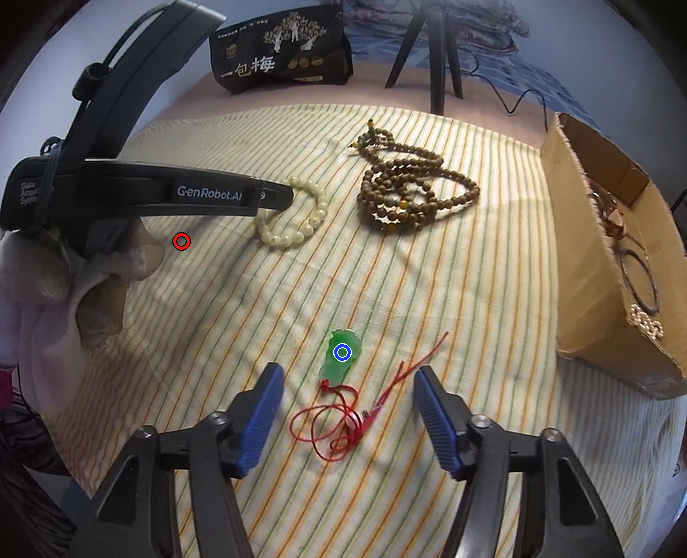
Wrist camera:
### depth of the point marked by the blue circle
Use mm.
133 millimetres

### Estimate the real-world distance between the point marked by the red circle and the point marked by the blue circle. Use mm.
154 millimetres

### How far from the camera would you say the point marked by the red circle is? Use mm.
177 millimetres

